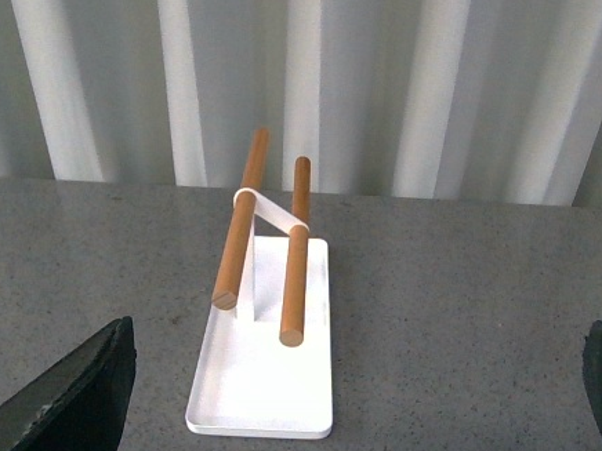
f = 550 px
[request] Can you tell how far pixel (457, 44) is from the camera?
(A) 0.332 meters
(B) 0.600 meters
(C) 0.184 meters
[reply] B
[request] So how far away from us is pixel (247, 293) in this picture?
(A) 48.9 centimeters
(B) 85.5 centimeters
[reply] A
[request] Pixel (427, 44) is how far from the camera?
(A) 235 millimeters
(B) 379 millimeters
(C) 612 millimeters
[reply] C
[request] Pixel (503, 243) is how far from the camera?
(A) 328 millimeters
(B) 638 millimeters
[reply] B
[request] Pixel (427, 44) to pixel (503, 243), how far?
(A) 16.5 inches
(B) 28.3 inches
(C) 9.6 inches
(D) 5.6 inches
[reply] C
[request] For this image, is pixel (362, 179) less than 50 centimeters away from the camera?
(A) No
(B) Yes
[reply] A
